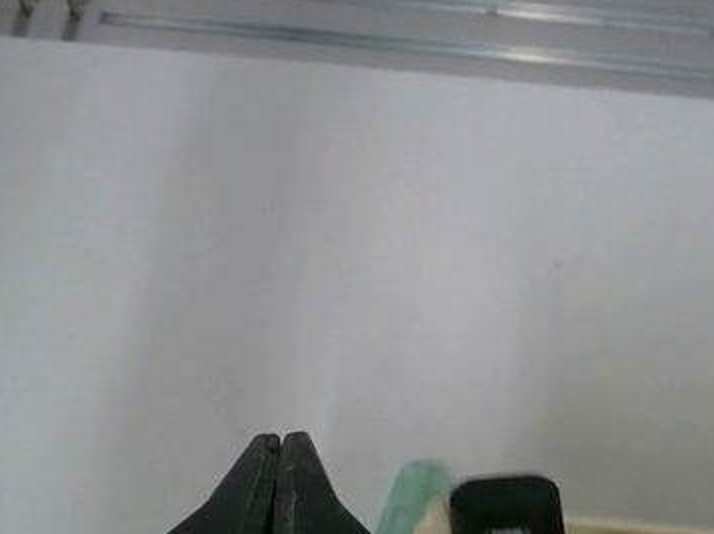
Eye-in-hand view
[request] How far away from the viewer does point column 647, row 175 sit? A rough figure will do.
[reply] ~40 centimeters
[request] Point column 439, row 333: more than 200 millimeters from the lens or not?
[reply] yep
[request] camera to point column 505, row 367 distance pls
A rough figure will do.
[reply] ~36 centimeters
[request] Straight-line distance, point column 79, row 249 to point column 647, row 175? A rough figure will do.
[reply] ~28 centimeters
